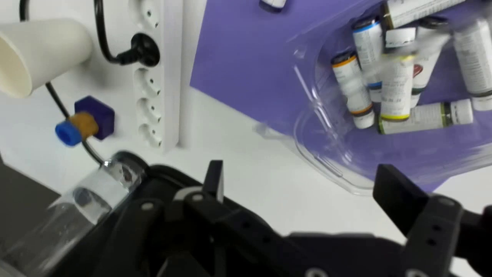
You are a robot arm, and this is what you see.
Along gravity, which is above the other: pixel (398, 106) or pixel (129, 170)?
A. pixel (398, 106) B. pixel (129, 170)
A. pixel (398, 106)
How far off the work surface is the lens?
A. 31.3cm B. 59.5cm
A. 31.3cm
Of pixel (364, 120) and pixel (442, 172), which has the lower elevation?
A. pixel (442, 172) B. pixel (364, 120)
A. pixel (442, 172)
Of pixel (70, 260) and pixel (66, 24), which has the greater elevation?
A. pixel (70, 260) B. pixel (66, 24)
A. pixel (70, 260)
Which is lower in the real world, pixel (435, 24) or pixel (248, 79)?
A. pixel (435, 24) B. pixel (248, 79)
B. pixel (248, 79)
